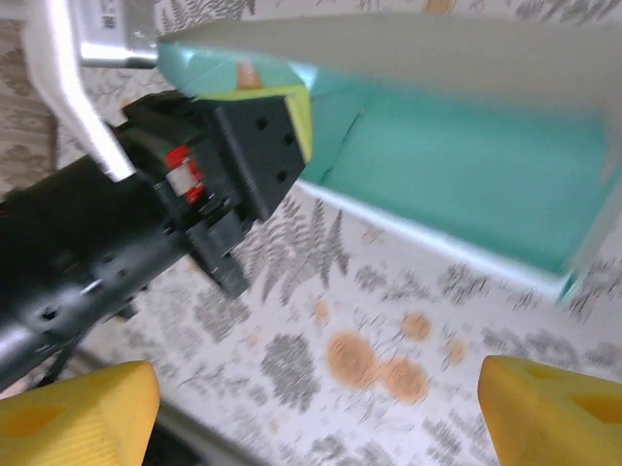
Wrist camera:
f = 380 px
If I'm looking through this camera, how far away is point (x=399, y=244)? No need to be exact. Around 25 centimetres
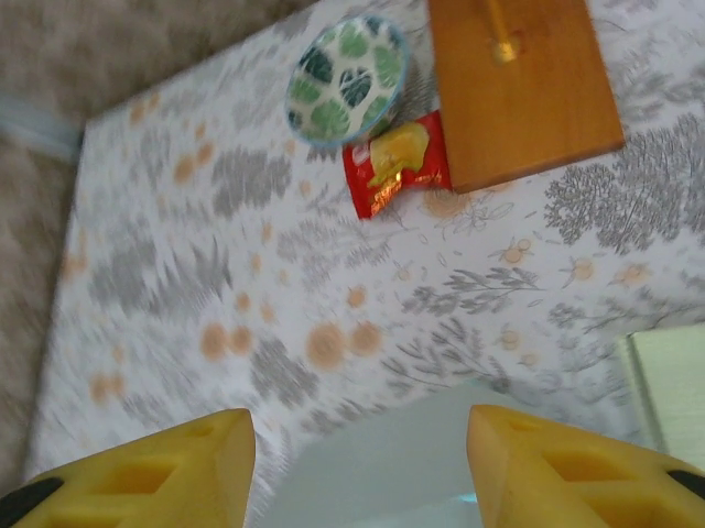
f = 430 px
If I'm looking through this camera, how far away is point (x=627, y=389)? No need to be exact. Around 27 centimetres
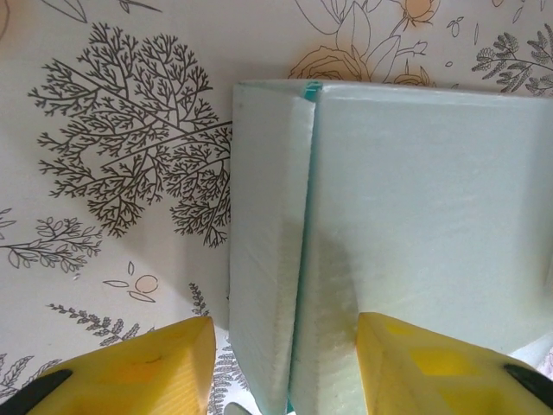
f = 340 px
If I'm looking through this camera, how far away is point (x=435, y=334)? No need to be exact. Around 8 centimetres
